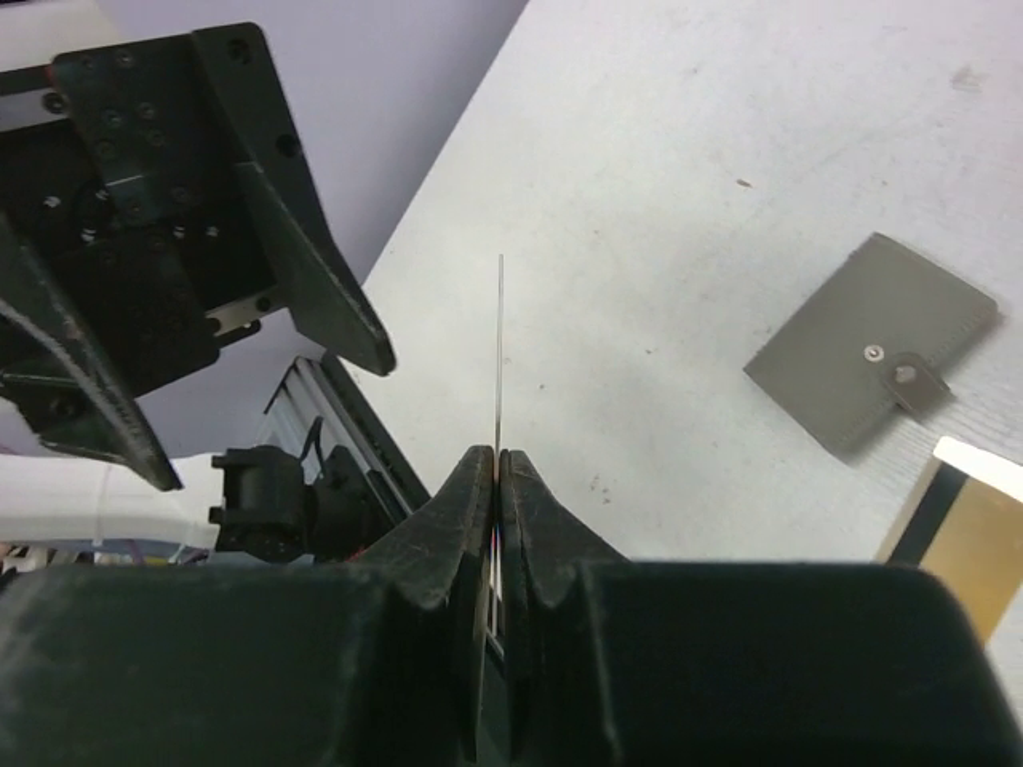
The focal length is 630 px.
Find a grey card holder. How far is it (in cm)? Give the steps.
Location: (860, 352)
Opposite edges: (801, 424), (949, 273)
Size in pixels = √((949 - 801)² + (424 - 273)²) = 211 px
Physical size ≈ 10.3 cm
Distance from the camera = focal length · physical size / size in pixels = 630 · 10.3 / 211 = 30.8 cm
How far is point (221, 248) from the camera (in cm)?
22.8
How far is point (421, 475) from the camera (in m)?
0.580
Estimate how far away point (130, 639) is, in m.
0.031
